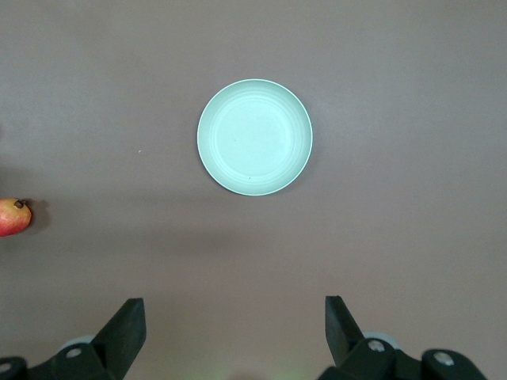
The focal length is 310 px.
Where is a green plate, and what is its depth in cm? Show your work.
Location: (254, 131)
Opposite edges: (254, 79), (254, 195)
Size in pixels = 195 - 79 = 116 px
Real size: about 22.6 cm
Distance from the camera = focal length * real size / size in pixels = 310 * 22.6 / 116 = 60.4 cm
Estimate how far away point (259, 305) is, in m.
0.668
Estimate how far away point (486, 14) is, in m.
0.577
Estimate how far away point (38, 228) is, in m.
0.654
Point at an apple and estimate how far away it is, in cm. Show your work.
Location: (14, 211)
Opposite edges: (15, 198), (15, 233)
Size in pixels = 233 - 198 = 35 px
Real size: about 7.0 cm
Distance from the camera = focal length * real size / size in pixels = 310 * 7.0 / 35 = 62.0 cm
